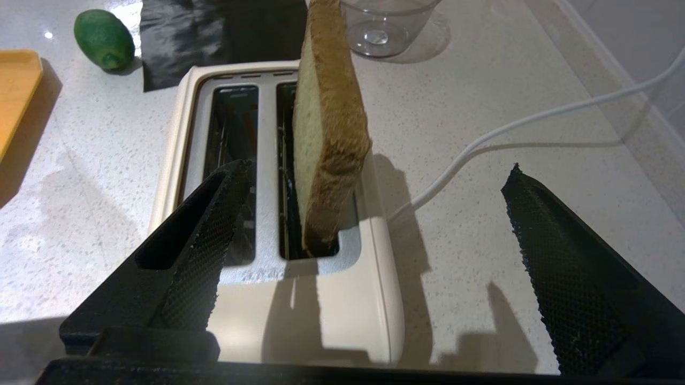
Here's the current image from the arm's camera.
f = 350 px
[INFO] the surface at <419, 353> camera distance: 302 mm.
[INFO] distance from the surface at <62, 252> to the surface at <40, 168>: 120 mm.
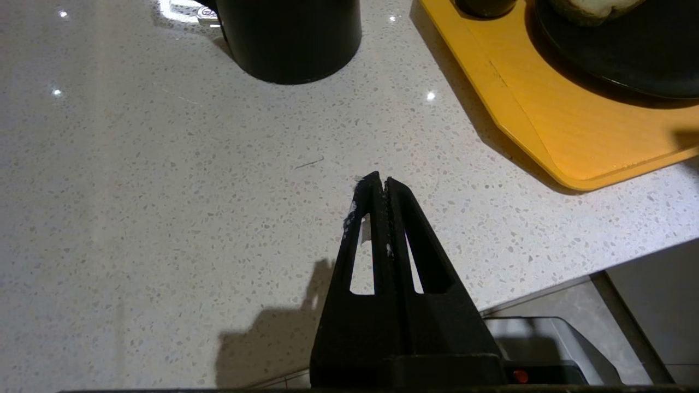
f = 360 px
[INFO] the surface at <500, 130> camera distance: 283 mm.
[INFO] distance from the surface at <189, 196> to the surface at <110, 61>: 188 mm.
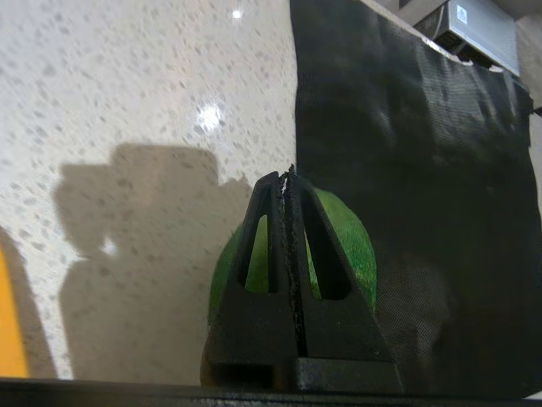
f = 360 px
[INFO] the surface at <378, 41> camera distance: 272 mm.
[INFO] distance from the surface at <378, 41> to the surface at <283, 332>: 257 mm.
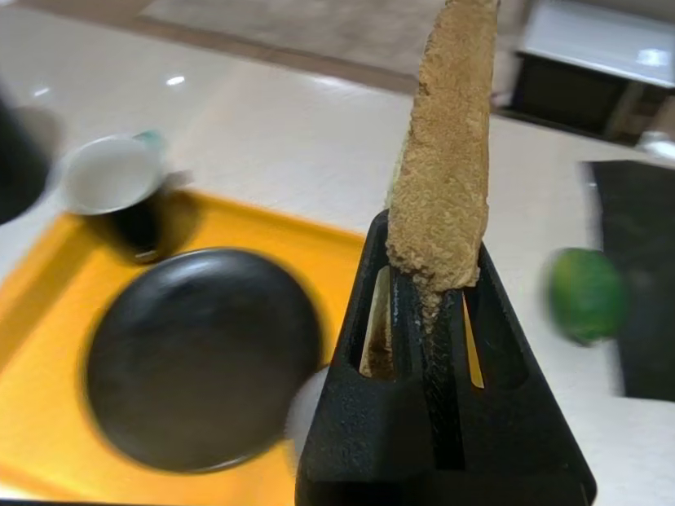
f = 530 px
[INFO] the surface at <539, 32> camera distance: 1625 mm.
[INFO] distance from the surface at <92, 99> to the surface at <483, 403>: 711 mm.
